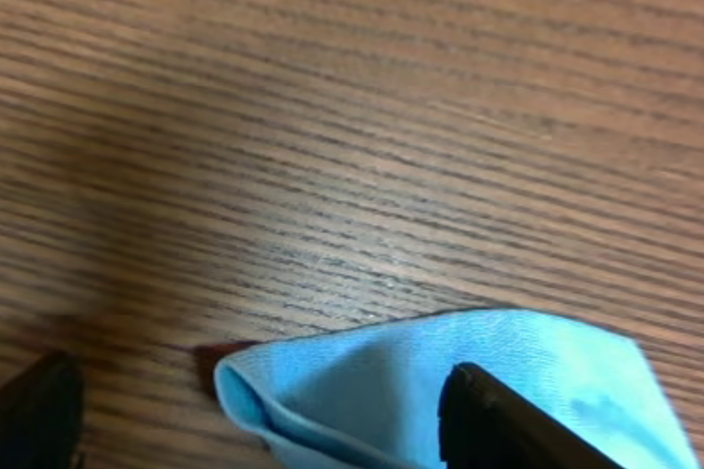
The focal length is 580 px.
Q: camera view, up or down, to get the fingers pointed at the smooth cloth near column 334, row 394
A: down
